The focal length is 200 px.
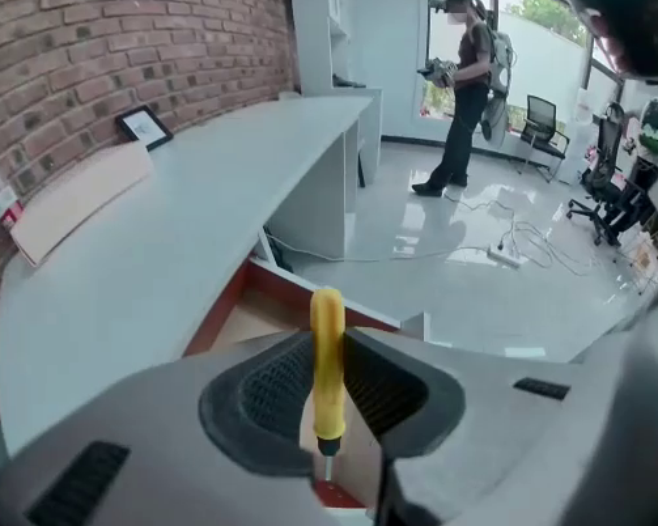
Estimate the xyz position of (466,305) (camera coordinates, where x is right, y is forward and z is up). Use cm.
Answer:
(68.5, 88.9, -22.9)

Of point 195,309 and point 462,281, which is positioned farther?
point 462,281

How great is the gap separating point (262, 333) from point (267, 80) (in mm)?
1337

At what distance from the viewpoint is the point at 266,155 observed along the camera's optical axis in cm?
25.1

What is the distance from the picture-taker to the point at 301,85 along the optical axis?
3.585 ft

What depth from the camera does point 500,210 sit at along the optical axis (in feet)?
4.519

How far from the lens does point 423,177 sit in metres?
1.696

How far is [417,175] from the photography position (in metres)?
1.718

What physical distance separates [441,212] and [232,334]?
1526mm

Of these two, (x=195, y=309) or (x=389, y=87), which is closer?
(x=195, y=309)

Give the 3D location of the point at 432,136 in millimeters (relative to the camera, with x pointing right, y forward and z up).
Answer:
(1448, 2203, 1688)

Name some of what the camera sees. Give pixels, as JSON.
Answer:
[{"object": "tan board", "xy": [79, 202]}, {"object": "brick wall", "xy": [59, 20]}]

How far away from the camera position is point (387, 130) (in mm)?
2258

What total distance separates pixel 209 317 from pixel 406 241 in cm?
113.3

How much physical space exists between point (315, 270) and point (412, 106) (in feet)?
8.204

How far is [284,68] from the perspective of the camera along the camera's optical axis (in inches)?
37.42

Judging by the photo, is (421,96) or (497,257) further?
(421,96)

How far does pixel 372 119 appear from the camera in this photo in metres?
1.236
